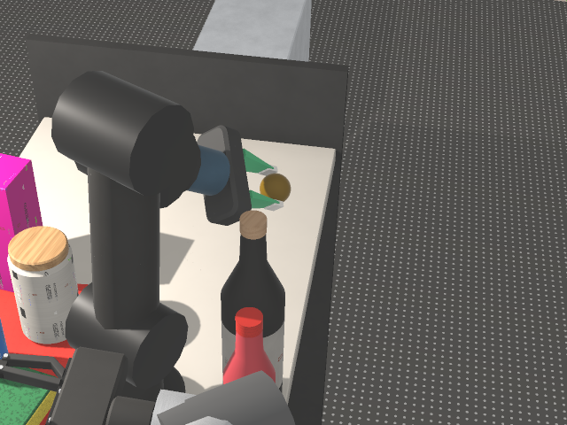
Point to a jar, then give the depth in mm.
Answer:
(42, 282), 1230 mm

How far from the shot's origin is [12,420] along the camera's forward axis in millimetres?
1166

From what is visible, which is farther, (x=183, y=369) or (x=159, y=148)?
(x=183, y=369)

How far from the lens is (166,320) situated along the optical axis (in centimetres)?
110.0

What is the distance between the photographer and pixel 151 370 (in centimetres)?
111.4

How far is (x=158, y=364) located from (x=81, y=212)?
1.565ft

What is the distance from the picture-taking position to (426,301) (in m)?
2.546

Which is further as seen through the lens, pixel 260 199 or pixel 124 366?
pixel 260 199

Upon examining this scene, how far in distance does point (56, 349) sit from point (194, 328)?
0.189 meters

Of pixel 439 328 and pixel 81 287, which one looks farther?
pixel 439 328

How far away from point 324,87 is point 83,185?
16.95 inches

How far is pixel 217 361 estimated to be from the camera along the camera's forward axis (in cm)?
129.4

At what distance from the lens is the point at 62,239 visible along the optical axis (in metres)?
1.250

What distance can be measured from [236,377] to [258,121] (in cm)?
69.0

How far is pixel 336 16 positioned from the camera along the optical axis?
3.763 meters

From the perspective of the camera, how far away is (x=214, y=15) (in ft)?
9.246

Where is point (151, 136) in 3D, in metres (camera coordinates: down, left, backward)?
(-0.074, 0.129, -0.936)

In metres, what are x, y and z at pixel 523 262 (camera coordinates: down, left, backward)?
(0.139, -0.665, -2.674)
